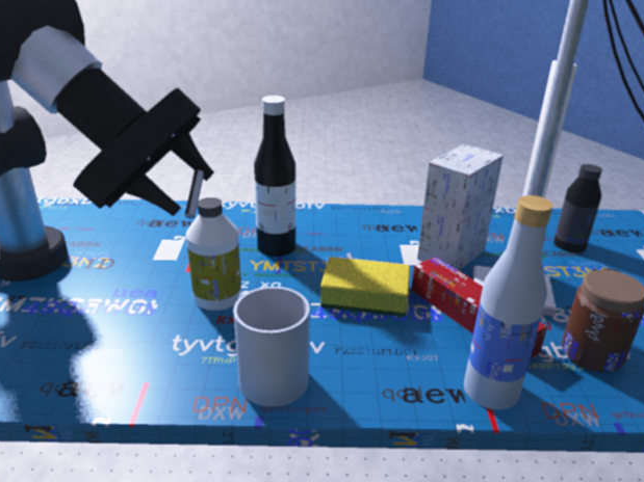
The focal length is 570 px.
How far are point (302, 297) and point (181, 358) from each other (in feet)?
0.57

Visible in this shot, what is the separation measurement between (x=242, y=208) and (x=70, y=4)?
0.54m

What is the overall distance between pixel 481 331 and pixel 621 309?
0.16 m

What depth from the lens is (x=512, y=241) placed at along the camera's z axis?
53.5 centimetres

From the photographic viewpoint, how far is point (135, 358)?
666 mm

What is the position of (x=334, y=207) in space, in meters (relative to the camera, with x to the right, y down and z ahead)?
(0.022, -0.059, 1.006)

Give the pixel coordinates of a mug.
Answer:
(272,352)

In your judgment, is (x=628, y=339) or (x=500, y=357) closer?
(x=500, y=357)

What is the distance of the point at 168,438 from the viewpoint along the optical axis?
59.2cm

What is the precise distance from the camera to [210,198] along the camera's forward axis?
712 millimetres

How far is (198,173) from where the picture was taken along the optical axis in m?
0.53

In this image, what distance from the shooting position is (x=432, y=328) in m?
0.72

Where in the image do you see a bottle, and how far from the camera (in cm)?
[213, 257], 70.6 cm

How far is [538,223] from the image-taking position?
1.682 feet

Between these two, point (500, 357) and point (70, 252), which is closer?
point (500, 357)

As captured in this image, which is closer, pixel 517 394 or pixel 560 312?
pixel 517 394

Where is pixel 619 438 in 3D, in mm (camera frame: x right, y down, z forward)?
(305, 203, 590)

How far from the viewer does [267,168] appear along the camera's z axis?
792 mm

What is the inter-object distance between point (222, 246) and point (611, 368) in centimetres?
47.4
